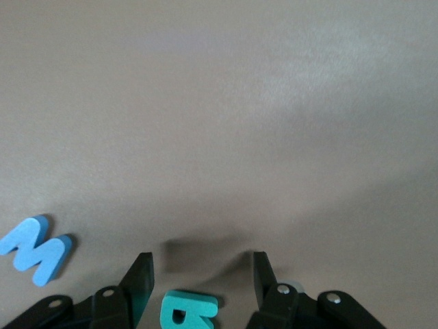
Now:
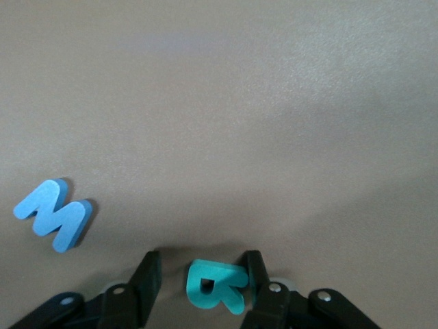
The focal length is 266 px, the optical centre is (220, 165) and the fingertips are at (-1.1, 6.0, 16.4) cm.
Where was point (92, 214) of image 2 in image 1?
[72, 249]
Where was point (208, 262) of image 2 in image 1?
[180, 293]
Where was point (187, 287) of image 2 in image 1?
[161, 318]
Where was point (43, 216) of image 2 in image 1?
[23, 252]
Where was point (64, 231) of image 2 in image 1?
[44, 266]
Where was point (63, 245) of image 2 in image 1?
[43, 279]
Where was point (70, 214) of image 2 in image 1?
[50, 250]
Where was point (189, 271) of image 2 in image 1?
[162, 303]
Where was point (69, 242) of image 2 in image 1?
[49, 276]
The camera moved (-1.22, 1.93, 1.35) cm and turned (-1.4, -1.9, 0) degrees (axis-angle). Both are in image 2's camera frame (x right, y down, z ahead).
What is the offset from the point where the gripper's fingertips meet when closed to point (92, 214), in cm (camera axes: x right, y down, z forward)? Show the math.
Match in image 1: (72, 249)
Lens distortion: small
With the camera's turn undone = (72, 249) rotated by (1.4, 1.9, 0) degrees = (84, 241)
Parallax in y = 241 − 214 = 27 px
Pixels from centre = 241 − 165 = 76 px
Depth = (focal length × move down − pixels from centre × move ahead) ÷ parallax = (266 × 1.93 − 76 × 1.35) ÷ 27 = (513.38 − 102.6) ÷ 27 = 410.78 ÷ 27 = 15.2 cm
Right of the camera = (x − centre x) × depth ÷ focal length = (92 − 220) × 15.2 ÷ 266 = -7.3 cm
Down from the camera = (y − centre y) × depth ÷ focal length = (214 − 165) × 15.2 ÷ 266 = 2.8 cm
From the fingertips = (right, down, depth) − fingertips = (-7.3, 2.8, 15.2) − (-1.1, 6.0, 16.4) = (-6.2, -3.2, -1.2) cm
Is that point where the fingertips would close? no
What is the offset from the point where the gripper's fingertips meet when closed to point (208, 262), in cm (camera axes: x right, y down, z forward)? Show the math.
Match in image 1: (180, 293)
Lens distortion: small
With the camera's turn undone = (180, 293) rotated by (1.4, 1.9, 0) degrees = (189, 285)
Parallax in y = 285 − 262 = 23 px
Pixels from centre = 285 − 165 = 120 px
Depth = (focal length × move down − pixels from centre × move ahead) ÷ parallax = (266 × 1.93 − 120 × 1.35) ÷ 23 = (513.38 − 162) ÷ 23 = 351.38 ÷ 23 = 15.3 cm
Right of the camera = (x − centre x) × depth ÷ focal length = (208 − 220) × 15.3 ÷ 266 = -0.7 cm
Down from the camera = (y − centre y) × depth ÷ focal length = (262 − 165) × 15.3 ÷ 266 = 5.6 cm
From the fingertips = (right, down, depth) − fingertips = (-0.7, 5.6, 15.3) − (-1.1, 6.0, 16.4) = (0.4, -0.4, -1.1) cm
Is that point where the fingertips would close? yes
